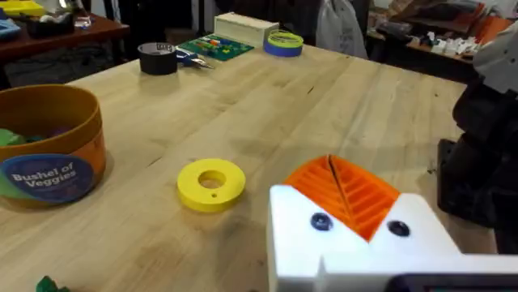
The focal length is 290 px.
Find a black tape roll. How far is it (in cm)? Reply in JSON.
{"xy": [158, 59], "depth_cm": 65.6}
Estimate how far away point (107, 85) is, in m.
0.61
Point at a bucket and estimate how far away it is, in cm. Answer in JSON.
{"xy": [48, 146], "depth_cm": 29.4}
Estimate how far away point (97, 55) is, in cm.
314.8
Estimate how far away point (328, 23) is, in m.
1.52
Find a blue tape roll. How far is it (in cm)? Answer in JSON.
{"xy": [282, 51], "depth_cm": 85.7}
